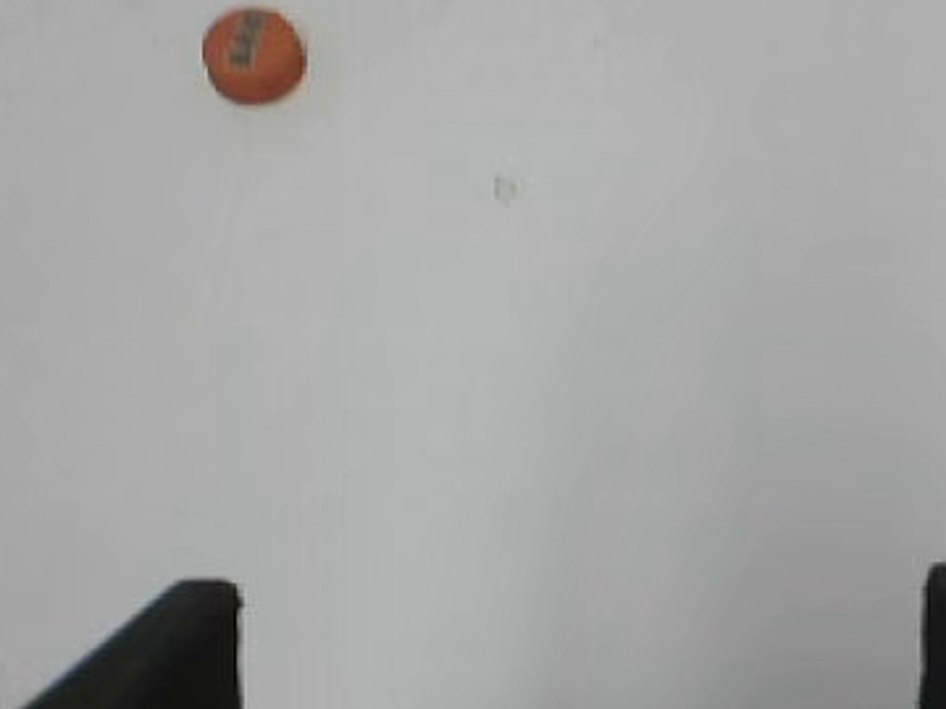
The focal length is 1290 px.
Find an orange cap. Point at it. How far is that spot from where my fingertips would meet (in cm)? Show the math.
Where the fingertips would meet: pixel (587, 673), depth ≈ 12.1 cm
Orange cap: pixel (253, 51), depth ≈ 38.0 cm
Forward = object depth - fingertip depth = 38.0 - 12.1 = 25.9 cm
Right of the fingertips ≈ -10.1 cm
Down from the fingertips ≈ -12.9 cm
Straight-line distance = sqrt(forward^2 + right^2 + down^2) = sqrt(25.9^2 + (-10.1)^2 + (-12.9)^2) = 30.6 cm
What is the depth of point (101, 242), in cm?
36.6
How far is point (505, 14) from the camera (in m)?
0.401
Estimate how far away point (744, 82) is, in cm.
39.3
